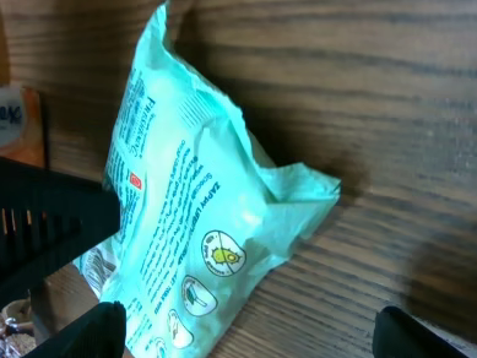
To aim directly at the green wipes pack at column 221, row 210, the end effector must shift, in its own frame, up.
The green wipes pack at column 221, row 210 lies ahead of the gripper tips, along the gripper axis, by 20mm.
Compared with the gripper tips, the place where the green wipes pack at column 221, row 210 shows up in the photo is higher.
